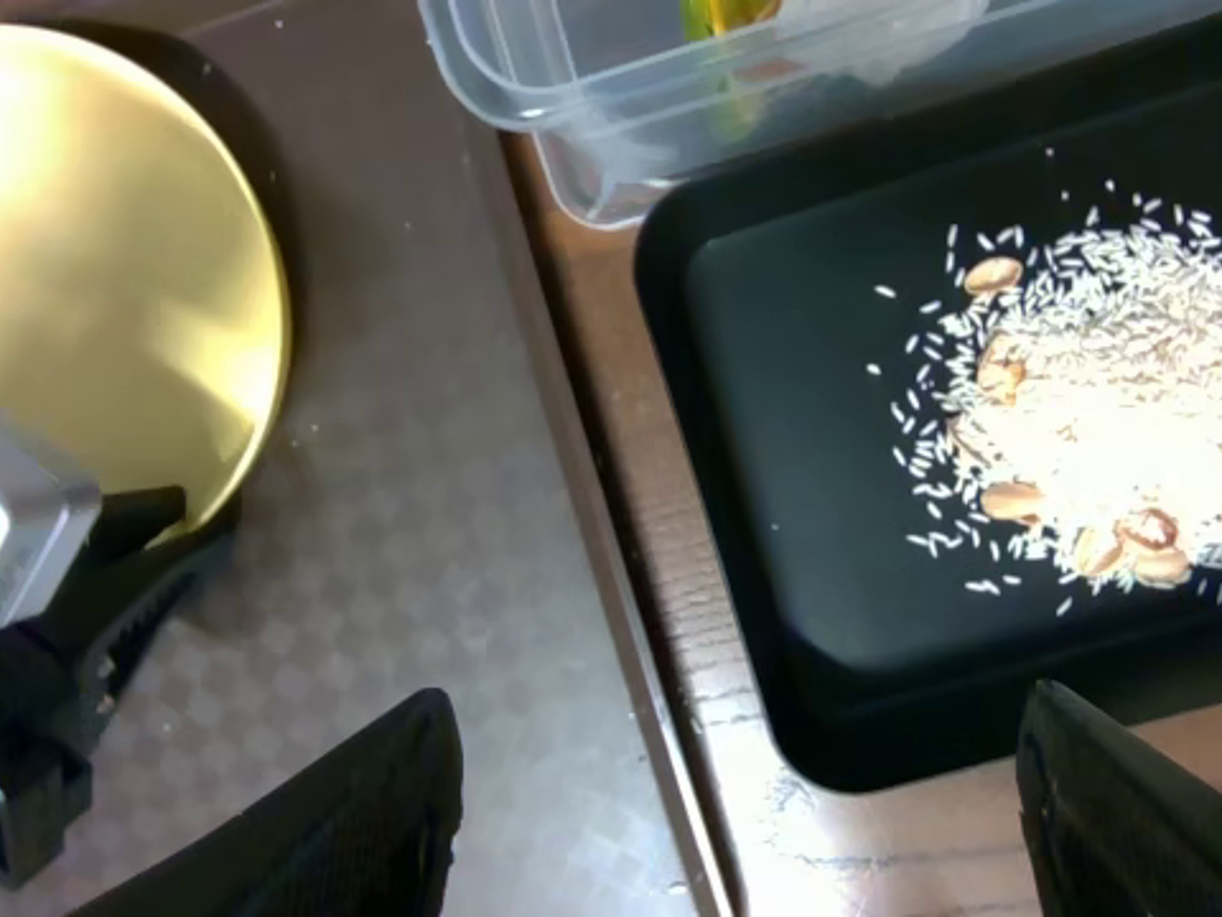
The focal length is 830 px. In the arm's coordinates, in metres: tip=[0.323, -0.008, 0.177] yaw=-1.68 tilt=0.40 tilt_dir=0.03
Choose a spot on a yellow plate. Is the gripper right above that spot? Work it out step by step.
Yellow plate: pixel (100, 271)
Going straight down, the gripper lands at: (758, 542)
Offset right in the picture ≈ -0.231 m
Offset up in the picture ≈ 0.091 m
Picture right, in the arm's axes = (cos(yaw), sin(yaw)) = (cos(-1.68), sin(-1.68)) = (-0.109, -0.994)
Picture up, in the arm's axes = (-sin(yaw), cos(yaw)) = (0.994, -0.109)
Move = offset right * picture right + offset up * picture up = -0.231 * (-0.109, -0.994) + 0.091 * (0.994, -0.109) = (0.116, 0.220) m
Goal = tip + move = (0.323, -0.008) + (0.116, 0.220) = (0.439, 0.212) m
Distance to move = sqrt(0.116^2 + 0.220^2) = 0.249 m
Lined up (within 0.02 m)? 0.249 >= 0.02, so no
